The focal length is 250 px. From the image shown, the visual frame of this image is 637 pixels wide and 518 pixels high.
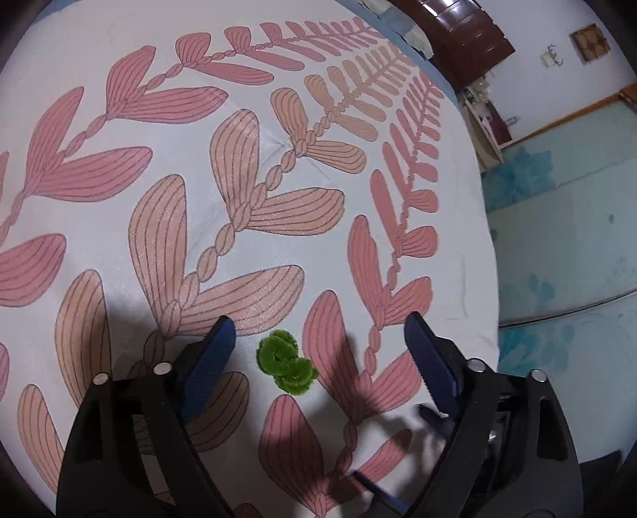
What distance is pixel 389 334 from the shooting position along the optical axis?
0.165 m

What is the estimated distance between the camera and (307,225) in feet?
0.508

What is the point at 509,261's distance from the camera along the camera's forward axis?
37.52 inches

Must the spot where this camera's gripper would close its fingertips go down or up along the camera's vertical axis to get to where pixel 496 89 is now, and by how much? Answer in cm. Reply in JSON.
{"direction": "up", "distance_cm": 122.2}

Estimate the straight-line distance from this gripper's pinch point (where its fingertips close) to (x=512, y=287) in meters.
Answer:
1.166

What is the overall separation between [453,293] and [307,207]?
0.186 meters

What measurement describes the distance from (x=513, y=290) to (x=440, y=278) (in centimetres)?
100.2

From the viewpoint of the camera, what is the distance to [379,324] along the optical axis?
0.534 ft

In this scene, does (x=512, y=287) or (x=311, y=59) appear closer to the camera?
(x=311, y=59)

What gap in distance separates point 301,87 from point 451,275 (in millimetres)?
256

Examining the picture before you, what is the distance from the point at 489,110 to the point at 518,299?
1261 millimetres

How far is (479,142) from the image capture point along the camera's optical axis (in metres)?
1.207

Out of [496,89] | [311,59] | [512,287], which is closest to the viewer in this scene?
[311,59]

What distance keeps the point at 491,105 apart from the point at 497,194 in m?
0.653

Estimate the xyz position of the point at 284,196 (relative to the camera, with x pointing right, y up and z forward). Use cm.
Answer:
(-2.1, 3.8, 15.2)

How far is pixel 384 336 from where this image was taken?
162 millimetres

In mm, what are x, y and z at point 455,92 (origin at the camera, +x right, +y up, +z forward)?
(888, 1057, 1132)

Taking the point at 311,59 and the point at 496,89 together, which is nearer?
the point at 311,59

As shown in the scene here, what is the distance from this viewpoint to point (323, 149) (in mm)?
189

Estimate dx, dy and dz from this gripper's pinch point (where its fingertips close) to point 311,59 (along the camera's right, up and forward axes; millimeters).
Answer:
(-8, 286, 109)

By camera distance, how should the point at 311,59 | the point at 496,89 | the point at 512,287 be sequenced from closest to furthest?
the point at 311,59 → the point at 512,287 → the point at 496,89

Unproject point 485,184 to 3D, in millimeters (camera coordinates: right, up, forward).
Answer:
(1200, 511, 1401)

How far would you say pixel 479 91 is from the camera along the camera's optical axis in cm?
111.3

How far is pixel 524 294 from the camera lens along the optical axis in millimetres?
789

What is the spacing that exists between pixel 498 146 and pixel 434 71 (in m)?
0.720
